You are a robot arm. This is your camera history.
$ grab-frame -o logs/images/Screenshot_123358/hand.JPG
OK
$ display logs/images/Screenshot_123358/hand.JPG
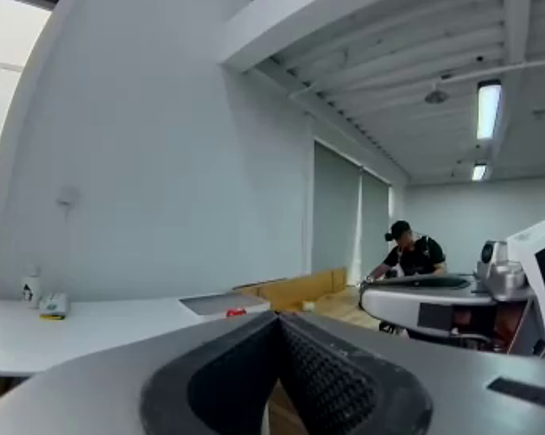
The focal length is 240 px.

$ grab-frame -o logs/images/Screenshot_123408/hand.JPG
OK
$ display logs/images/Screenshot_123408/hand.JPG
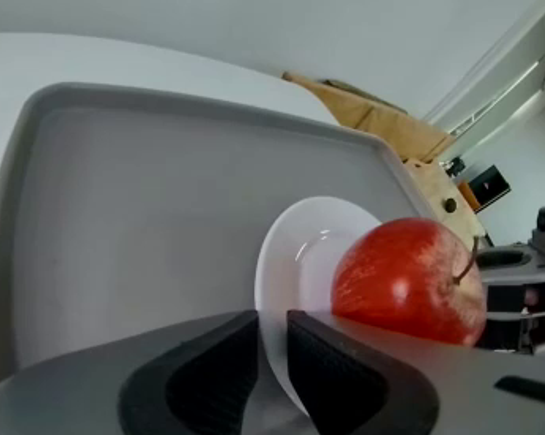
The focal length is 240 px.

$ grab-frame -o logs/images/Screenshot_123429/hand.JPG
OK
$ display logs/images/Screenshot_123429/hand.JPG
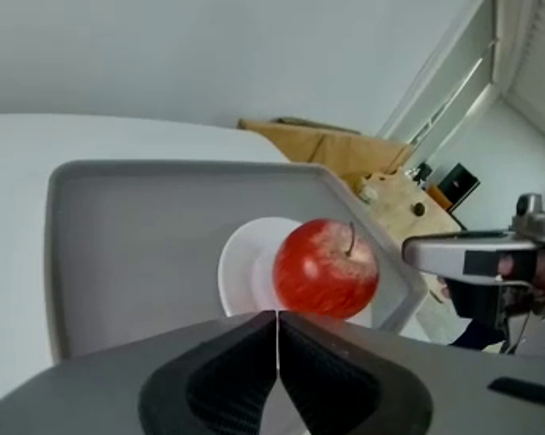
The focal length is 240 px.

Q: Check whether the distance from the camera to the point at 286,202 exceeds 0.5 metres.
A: no
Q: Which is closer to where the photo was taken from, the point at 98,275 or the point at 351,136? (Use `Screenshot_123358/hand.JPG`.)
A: the point at 98,275
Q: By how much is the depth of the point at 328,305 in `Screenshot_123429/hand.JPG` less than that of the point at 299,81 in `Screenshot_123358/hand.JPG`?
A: 1.98 metres
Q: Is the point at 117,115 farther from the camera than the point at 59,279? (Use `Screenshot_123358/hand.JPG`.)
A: yes
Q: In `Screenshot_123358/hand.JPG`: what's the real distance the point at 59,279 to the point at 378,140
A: 4.03 metres
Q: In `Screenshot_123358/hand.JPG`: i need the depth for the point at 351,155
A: 3.45 metres
